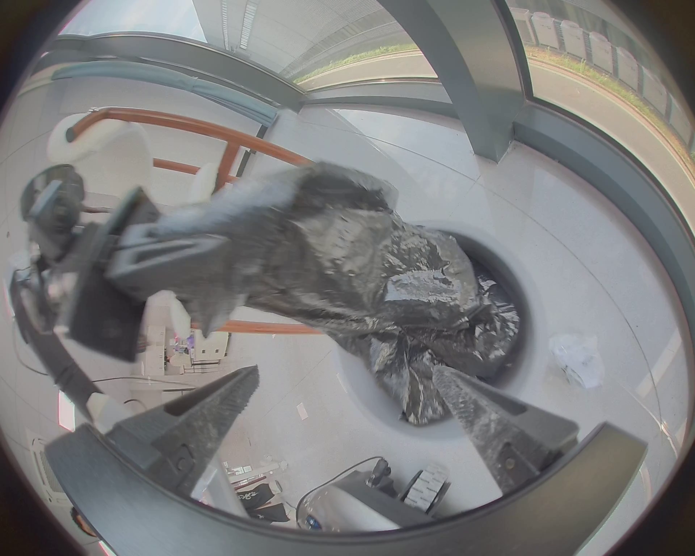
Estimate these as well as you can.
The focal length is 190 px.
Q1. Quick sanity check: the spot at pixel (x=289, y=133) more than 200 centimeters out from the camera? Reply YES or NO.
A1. NO

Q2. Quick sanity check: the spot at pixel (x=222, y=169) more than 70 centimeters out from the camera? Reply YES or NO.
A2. NO

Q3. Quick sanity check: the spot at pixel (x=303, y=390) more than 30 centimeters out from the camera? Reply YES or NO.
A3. YES

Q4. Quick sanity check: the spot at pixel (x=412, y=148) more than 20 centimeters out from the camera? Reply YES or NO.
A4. YES

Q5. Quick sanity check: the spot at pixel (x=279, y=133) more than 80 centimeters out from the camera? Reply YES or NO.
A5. YES

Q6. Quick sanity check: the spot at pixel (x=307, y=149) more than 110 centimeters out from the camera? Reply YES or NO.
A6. NO

